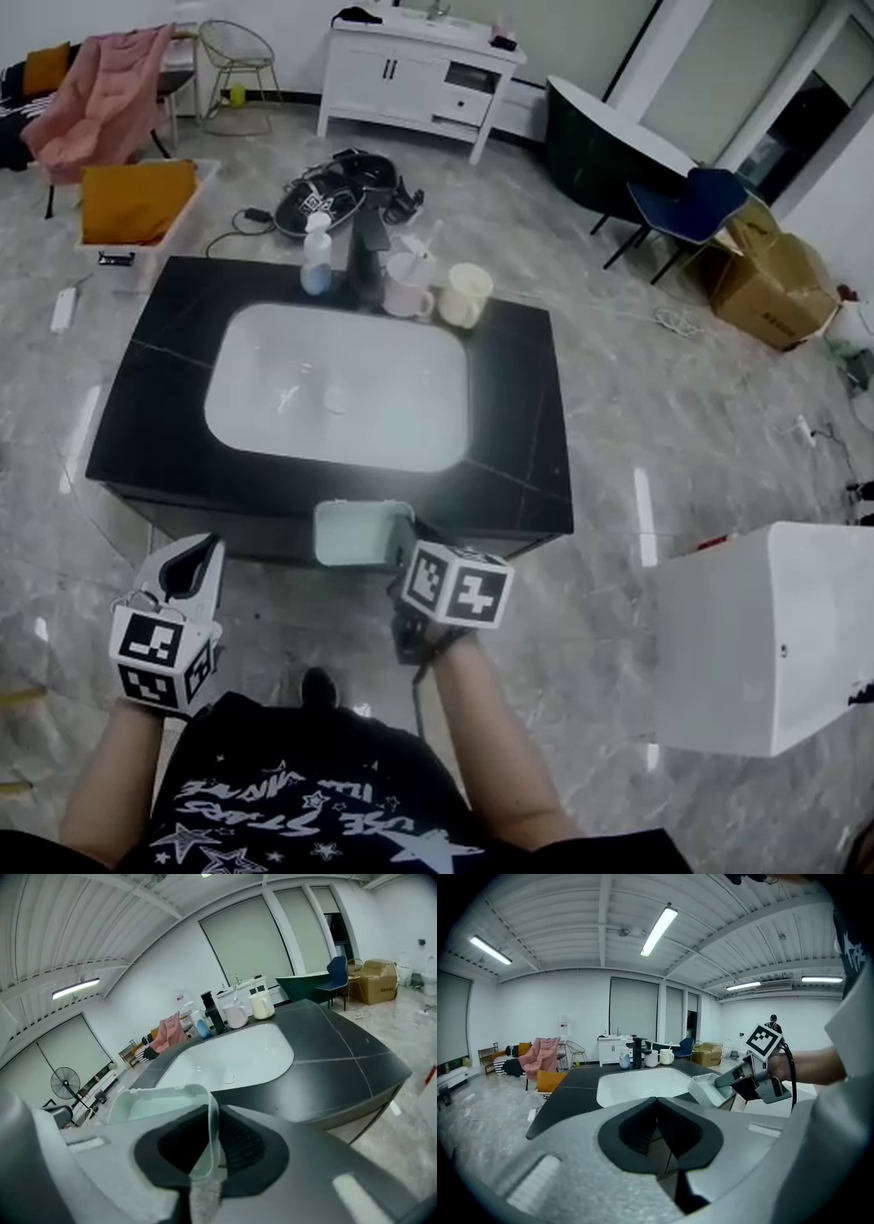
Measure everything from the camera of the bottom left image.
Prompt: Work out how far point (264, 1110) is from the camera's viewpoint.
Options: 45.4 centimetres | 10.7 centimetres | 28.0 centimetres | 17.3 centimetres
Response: 17.3 centimetres

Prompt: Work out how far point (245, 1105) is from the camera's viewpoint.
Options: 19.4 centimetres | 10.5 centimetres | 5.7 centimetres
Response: 19.4 centimetres

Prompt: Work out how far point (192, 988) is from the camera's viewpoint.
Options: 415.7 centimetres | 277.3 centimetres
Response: 277.3 centimetres

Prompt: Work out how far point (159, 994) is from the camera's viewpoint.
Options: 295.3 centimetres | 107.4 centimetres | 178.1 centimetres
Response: 295.3 centimetres

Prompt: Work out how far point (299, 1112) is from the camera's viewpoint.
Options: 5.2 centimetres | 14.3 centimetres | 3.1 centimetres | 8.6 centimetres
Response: 14.3 centimetres

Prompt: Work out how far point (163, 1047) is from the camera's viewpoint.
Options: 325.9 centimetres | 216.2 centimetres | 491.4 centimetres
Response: 216.2 centimetres

